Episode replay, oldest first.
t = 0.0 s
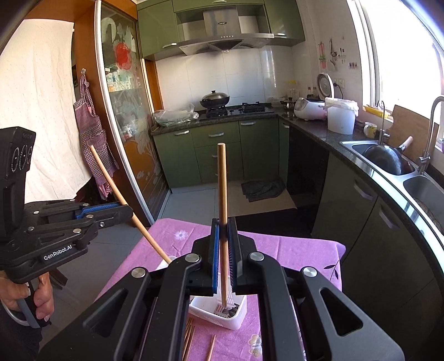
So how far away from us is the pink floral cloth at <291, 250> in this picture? roughly 1.3 feet
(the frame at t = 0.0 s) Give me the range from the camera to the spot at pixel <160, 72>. roughly 5.6 feet
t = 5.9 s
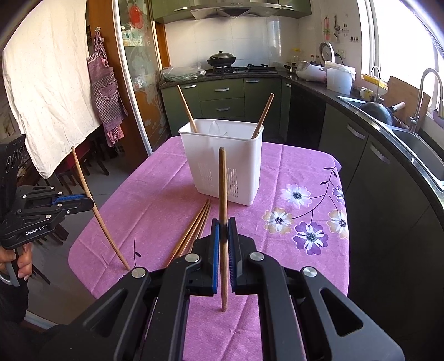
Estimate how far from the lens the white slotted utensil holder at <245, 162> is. roughly 0.9 feet
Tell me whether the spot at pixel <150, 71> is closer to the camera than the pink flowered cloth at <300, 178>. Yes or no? no
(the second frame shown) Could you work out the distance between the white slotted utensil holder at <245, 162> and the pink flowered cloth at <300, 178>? roughly 0.7 feet
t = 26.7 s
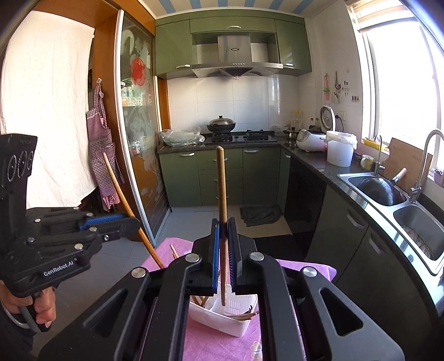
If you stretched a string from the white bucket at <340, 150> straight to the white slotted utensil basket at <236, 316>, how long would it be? roughly 3.8 feet
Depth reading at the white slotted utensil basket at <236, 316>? roughly 0.7 feet
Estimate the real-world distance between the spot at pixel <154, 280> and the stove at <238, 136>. roughly 6.3 feet
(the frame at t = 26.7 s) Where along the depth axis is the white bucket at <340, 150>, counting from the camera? roughly 3.1 feet
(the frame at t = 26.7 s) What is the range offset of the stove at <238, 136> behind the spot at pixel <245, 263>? roughly 5.9 feet
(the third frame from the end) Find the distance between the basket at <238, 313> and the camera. roughly 0.6 feet
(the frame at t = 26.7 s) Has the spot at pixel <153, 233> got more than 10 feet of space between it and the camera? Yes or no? no
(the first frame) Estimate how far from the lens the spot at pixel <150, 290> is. roughly 0.2 feet
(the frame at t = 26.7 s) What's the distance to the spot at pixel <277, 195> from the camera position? roughly 6.2 feet
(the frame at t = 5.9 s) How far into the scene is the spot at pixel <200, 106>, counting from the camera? roughly 5.5 feet
